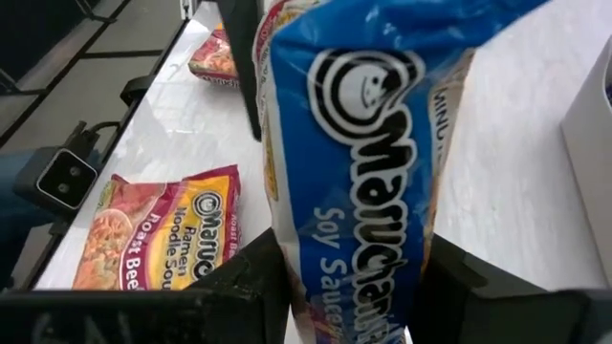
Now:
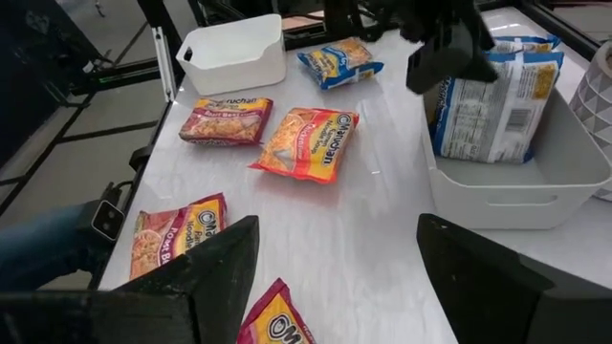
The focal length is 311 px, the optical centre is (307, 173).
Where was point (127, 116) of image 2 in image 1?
[153, 38]
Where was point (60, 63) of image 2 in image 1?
out of view
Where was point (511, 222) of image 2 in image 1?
out of view
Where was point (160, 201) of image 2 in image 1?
[148, 160]
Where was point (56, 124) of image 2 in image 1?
[81, 38]
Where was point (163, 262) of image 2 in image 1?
[127, 272]
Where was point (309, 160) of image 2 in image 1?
hidden
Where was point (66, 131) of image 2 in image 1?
[90, 46]
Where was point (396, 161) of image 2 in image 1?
[516, 160]
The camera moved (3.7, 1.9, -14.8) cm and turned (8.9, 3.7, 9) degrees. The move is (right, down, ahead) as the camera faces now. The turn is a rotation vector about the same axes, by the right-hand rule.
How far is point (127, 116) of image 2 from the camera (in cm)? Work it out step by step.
Match in image 1: (153, 38)
Lens distortion: small
Without the rotation = (153, 38) rotated by (-8.9, -3.7, -9) degrees = (120, 115)
Parallax in x = 120 − 127 = -7 px, too small to triangulate
Depth by eye ≈ 227.4 cm
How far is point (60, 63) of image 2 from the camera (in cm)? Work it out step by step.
Match in image 1: out of view, so can't triangulate
Depth by eye ≈ 67.2 cm
